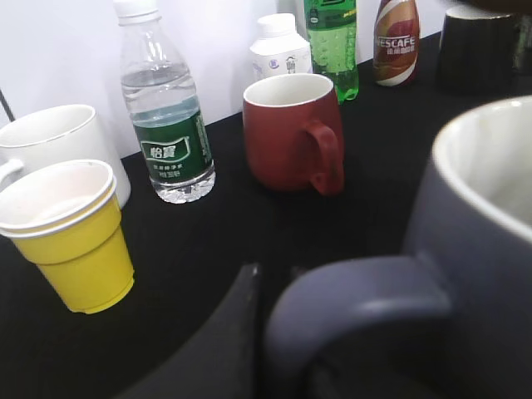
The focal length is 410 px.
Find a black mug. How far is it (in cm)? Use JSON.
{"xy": [482, 50], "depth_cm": 44.8}
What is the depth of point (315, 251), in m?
0.286
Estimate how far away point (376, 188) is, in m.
0.342
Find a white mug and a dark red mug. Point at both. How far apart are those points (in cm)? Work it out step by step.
White mug: at (50, 141), depth ~ 31.3 cm
Dark red mug: at (291, 133), depth ~ 32.2 cm
Difference in the image plane ~ 18.4 cm
Depth difference = 32.2 - 31.3 = 0.9 cm
Distance = sqrt(difference in the image plane**2 + depth difference**2) = sqrt(18.4**2 + 0.9**2) = 18.4 cm
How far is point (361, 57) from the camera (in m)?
0.627
